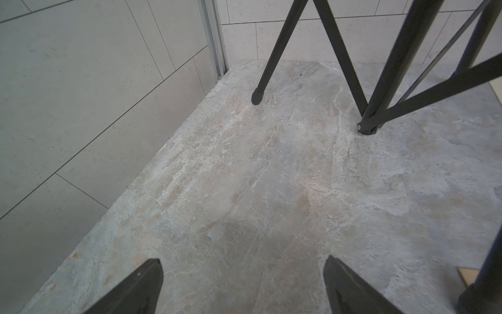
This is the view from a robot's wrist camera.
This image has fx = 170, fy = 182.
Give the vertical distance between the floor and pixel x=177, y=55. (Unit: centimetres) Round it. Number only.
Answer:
7
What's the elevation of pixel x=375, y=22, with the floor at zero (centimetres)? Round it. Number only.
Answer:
4
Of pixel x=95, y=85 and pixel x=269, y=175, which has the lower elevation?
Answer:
pixel x=269, y=175
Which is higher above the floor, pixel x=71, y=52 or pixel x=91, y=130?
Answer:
pixel x=71, y=52
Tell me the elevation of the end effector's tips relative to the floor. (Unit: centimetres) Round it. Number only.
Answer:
7
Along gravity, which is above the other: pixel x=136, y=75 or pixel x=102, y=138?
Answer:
pixel x=136, y=75
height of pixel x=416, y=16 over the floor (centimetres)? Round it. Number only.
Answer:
12
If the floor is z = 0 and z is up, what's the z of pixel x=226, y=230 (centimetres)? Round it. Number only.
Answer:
0
